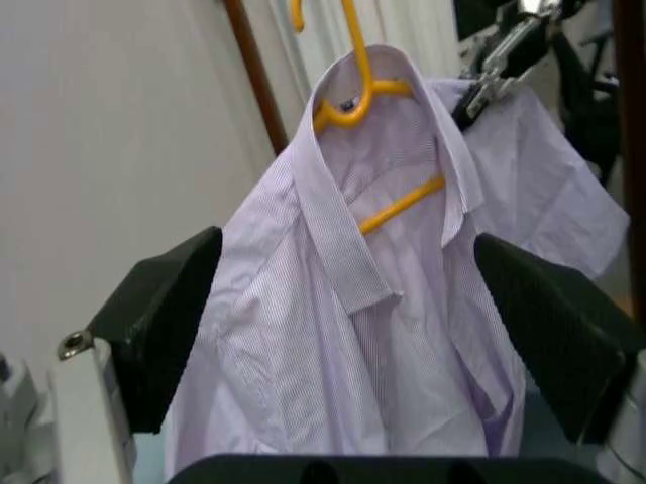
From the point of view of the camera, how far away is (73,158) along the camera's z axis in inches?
20.99

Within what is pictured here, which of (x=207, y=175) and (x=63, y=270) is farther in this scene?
(x=207, y=175)

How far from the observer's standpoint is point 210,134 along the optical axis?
818 millimetres

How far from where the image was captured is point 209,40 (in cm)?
85.4

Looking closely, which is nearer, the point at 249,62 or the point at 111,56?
the point at 111,56

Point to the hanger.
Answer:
(365, 76)

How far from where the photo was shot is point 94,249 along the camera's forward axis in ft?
1.80

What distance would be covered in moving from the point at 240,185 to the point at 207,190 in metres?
0.12

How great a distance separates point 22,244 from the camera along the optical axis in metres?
0.46

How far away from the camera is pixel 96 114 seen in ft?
1.88

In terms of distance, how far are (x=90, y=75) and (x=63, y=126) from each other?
0.309 ft

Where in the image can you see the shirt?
[373,303]

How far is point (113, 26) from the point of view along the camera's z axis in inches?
24.49

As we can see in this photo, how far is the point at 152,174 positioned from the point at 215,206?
17.0cm

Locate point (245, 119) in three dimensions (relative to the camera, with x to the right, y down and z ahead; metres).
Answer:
(-0.213, -0.269, 0.942)

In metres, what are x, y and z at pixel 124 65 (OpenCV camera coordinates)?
(-0.380, -0.262, 0.633)

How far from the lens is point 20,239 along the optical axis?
0.46 meters

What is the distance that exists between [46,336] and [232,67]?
2.196 feet
